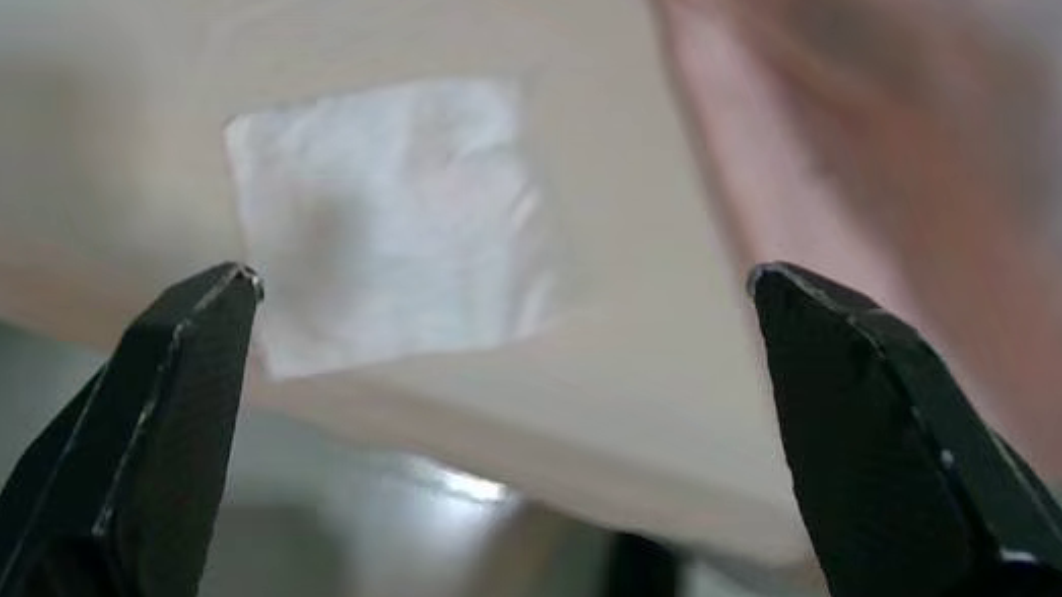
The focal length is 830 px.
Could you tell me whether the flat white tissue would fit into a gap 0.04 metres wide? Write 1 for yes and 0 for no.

0

